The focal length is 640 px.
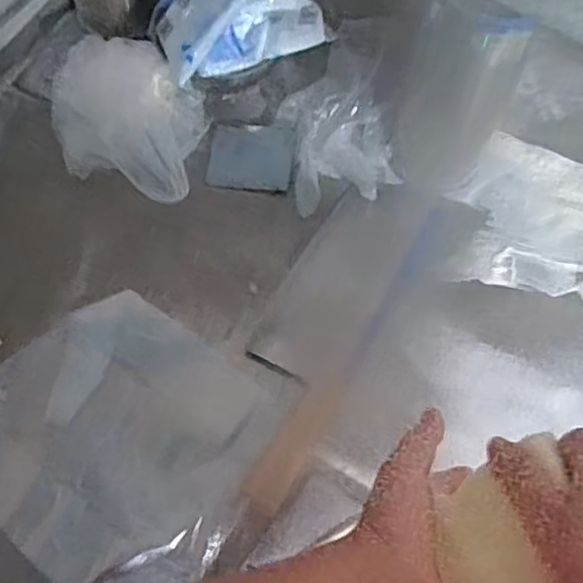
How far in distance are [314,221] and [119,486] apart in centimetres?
30.0

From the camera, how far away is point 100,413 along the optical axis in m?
0.528

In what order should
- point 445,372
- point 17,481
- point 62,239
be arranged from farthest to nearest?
point 62,239, point 445,372, point 17,481

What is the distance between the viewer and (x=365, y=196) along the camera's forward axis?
2.053 feet

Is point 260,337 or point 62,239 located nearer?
point 260,337

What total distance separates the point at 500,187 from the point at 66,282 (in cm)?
43.4

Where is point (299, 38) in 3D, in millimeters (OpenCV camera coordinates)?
(7, -245, 626)

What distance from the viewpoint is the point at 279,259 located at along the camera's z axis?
603 millimetres

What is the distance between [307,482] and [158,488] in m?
0.119

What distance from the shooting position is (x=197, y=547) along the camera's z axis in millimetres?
487

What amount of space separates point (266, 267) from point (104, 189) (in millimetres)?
190

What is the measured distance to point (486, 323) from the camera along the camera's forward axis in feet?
1.908

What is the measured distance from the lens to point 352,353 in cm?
55.6

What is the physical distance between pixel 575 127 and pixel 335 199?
0.239m

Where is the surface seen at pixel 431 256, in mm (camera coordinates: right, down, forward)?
(129, -32, 602)

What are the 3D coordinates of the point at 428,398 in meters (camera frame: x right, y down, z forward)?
(0.114, 0.090, 0.543)

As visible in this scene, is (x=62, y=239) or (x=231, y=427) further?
(x=62, y=239)

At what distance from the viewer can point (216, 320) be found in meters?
0.575

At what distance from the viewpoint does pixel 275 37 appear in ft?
2.075

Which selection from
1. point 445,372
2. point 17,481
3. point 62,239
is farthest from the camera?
point 62,239

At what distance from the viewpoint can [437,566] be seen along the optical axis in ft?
1.142

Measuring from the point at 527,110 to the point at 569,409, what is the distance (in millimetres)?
284

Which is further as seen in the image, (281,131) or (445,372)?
(281,131)
